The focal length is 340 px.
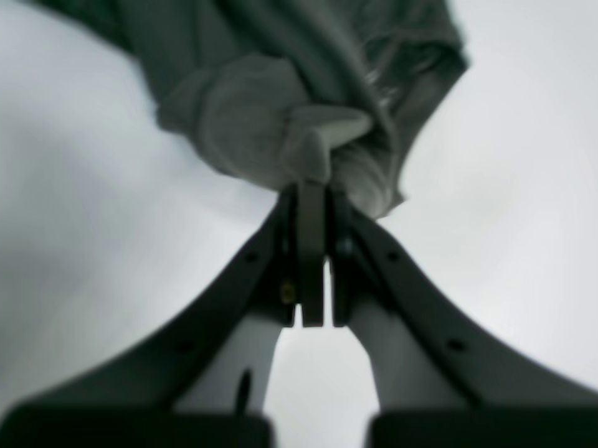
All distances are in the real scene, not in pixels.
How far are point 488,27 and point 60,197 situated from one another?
0.401 meters

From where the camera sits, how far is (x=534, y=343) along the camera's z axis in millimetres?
272

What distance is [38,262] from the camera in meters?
0.251

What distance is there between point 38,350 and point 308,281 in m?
0.242

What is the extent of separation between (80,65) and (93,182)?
95 mm

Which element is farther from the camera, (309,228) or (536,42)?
(536,42)

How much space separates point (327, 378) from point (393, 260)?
0.663 ft

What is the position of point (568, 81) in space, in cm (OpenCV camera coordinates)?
(26.7, -14.1, 31.8)

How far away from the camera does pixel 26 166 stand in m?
0.260

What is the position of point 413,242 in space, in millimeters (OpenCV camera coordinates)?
(95, 16, 277)

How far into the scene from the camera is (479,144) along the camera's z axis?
0.297 meters

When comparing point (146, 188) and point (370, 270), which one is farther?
point (146, 188)

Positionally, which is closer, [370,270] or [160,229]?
[370,270]

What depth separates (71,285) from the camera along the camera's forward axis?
250 millimetres

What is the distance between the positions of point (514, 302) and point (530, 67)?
0.227 m

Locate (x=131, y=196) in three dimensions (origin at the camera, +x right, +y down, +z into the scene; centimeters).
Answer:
(-12.4, -2.1, 26.3)

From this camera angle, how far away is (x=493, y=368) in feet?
0.166

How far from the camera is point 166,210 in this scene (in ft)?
0.866

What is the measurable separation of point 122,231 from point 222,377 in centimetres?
23.0

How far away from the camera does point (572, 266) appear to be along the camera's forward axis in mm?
287

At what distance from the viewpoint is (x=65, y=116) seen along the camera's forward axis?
0.881 feet
